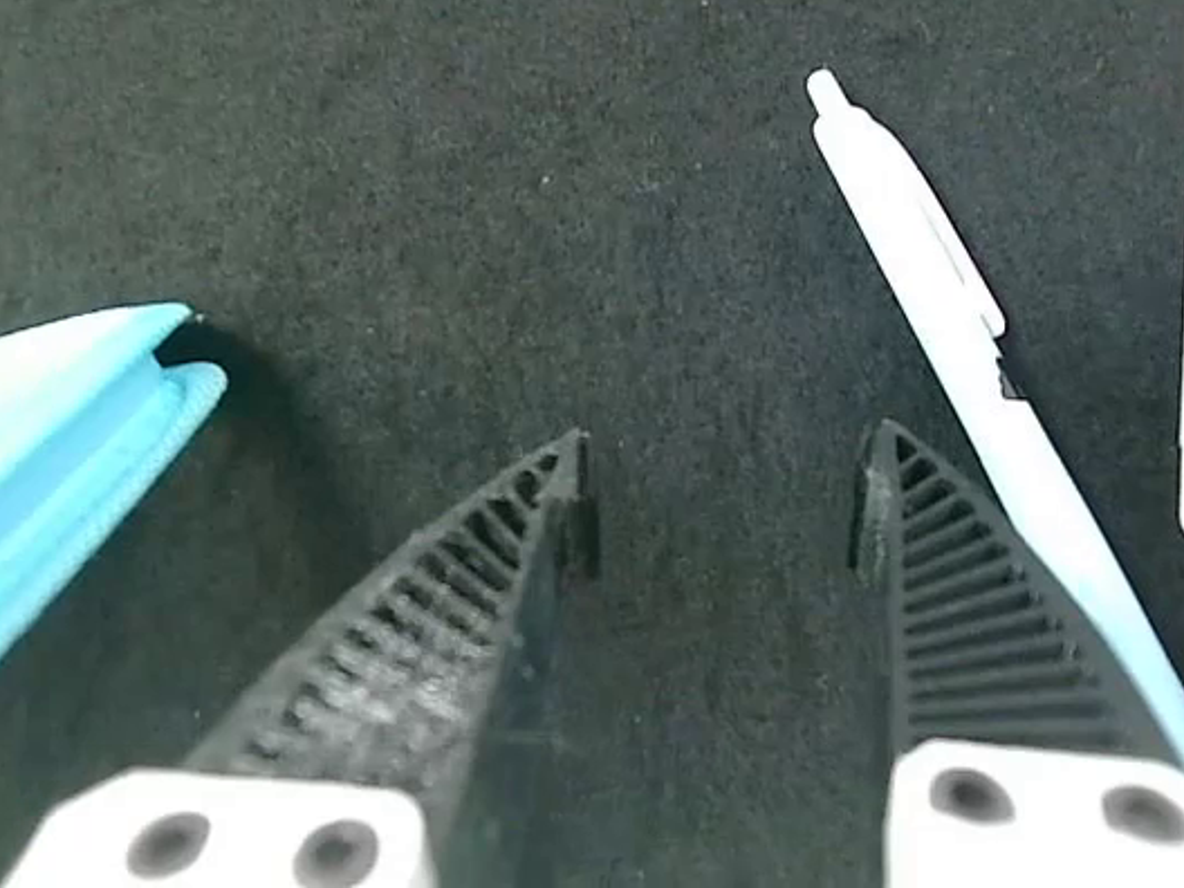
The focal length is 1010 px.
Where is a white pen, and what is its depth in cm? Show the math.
Location: (954, 315)
Endpoints: (987, 474), (1049, 442)
Size in the image = sqrt((1049 - 987)**2 + (474 - 442)**2) = 70 px
True size ~ 1.2 cm
Distance = focal length * true size / size in the image = 1010 * 1.2 / 70 = 17.3 cm
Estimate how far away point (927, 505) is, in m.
0.12
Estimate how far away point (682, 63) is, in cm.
21.1
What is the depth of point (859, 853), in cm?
16.2
